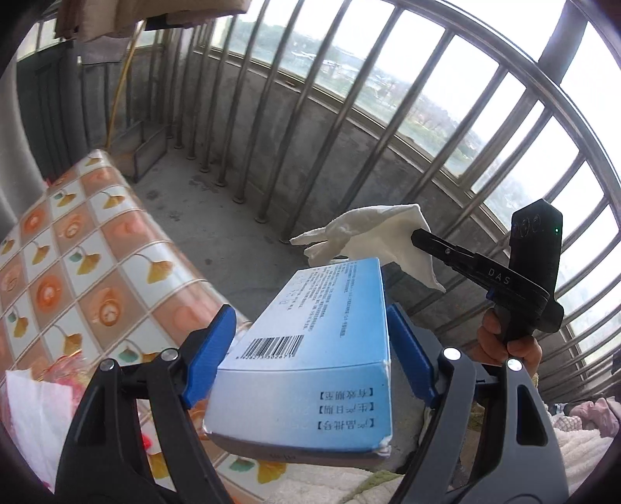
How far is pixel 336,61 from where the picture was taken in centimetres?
55.8 cm
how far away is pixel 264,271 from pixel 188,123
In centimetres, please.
93.0 cm
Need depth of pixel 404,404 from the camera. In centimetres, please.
74.4 cm
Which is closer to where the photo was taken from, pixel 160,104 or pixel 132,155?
pixel 132,155
